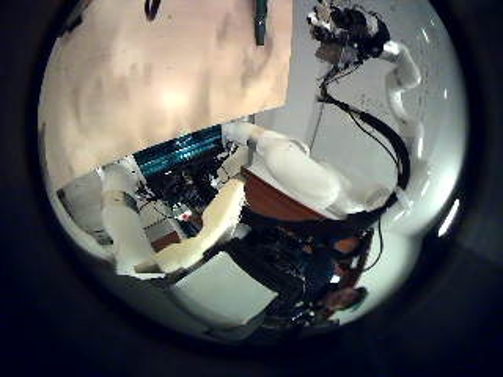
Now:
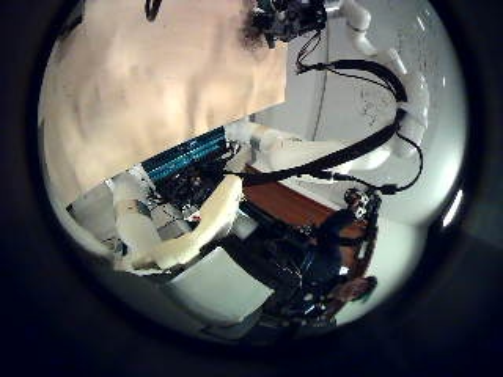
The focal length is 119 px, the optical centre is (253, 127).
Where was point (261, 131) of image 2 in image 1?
[259, 132]
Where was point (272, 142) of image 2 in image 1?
[270, 145]
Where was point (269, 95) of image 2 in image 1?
[270, 95]
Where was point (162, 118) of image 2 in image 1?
[159, 111]
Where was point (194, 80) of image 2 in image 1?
[194, 76]
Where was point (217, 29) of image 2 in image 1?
[221, 27]
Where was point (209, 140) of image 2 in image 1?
[205, 138]
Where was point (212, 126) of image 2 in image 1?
[210, 124]
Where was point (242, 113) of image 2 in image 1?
[242, 113]
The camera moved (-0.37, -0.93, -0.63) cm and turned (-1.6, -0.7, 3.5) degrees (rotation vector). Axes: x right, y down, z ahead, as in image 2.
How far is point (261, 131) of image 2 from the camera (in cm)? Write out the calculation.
In image 1: (259, 132)
Lens distortion: small
With the camera's turn undone = (259, 132) rotated by (1.6, 0.7, -3.5) degrees = (261, 128)
Parallax in y = 128 - 131 = -3 px, too small to triangulate
Estimated depth ~ 41.2 cm
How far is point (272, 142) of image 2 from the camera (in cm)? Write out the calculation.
In image 1: (270, 145)
Lens distortion: small
With the camera's turn undone = (270, 145) rotated by (1.6, 0.7, -3.5) degrees = (272, 141)
Parallax in y = 141 - 142 = -1 px, too small to triangulate
Estimated depth ~ 35.8 cm
